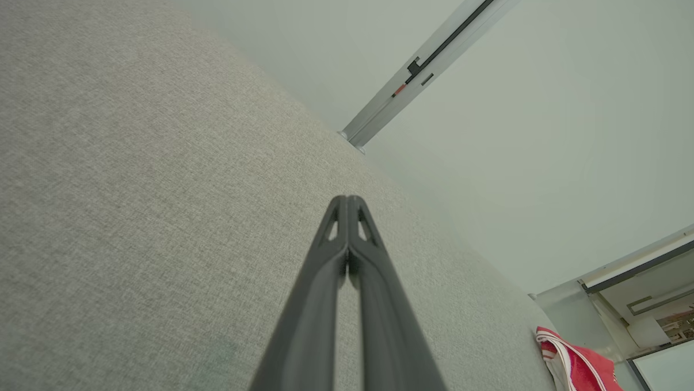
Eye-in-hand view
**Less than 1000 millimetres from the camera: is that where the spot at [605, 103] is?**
yes

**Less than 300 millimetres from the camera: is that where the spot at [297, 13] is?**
no

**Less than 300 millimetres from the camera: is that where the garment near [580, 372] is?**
no

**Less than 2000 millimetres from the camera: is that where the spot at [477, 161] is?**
yes

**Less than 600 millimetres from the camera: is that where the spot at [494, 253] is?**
no

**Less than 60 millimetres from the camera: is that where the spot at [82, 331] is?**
no

